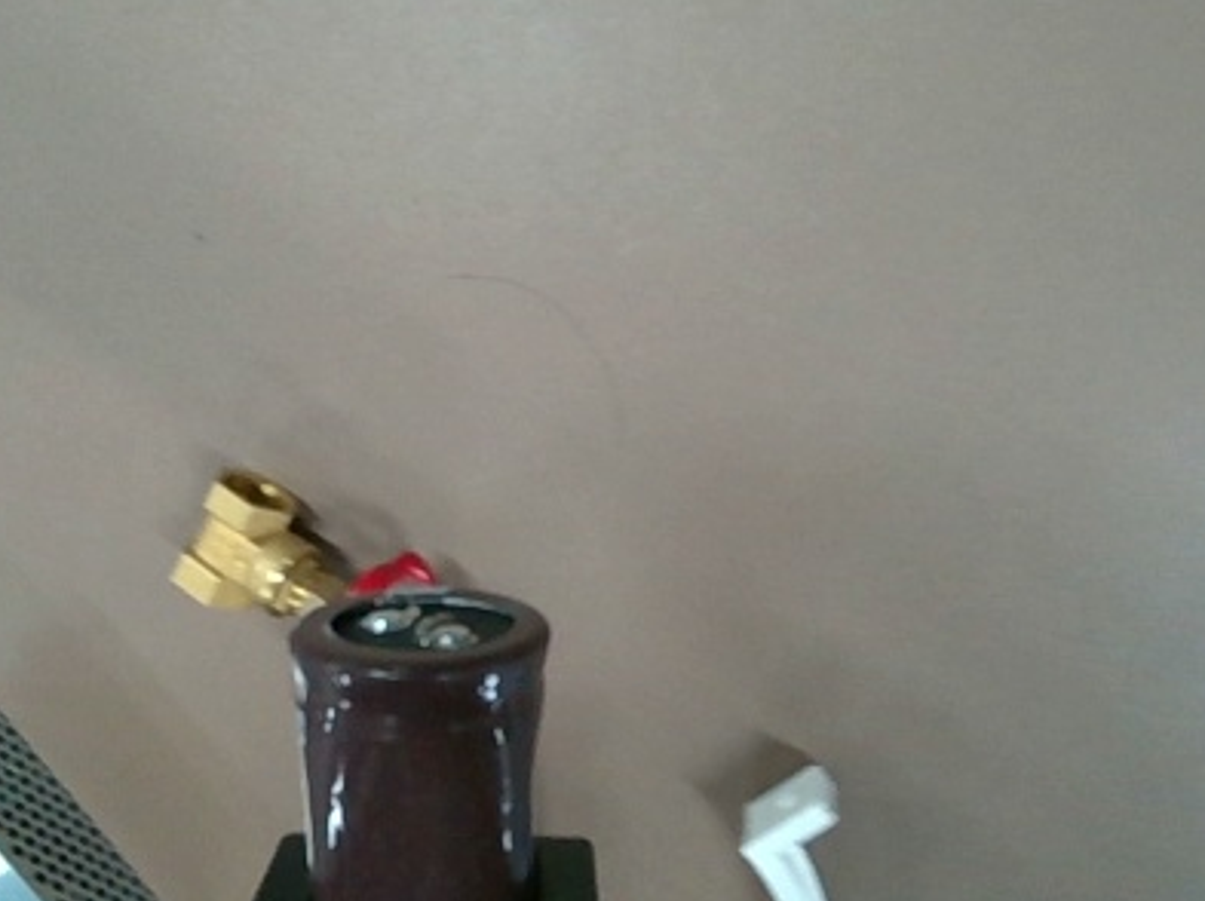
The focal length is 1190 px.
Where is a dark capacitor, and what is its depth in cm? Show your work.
Position in the image: (418, 681)
Edge pixels: (314, 874), (531, 874)
Span in pixels = 531 − 314 = 217 px
Real span ≈ 2.5 cm
Distance = focal length × real span / span in pixels = 1190 × 2.5 / 217 = 13.7 cm
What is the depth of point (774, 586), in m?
0.329
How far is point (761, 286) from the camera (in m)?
0.314
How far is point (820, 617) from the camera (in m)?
0.329
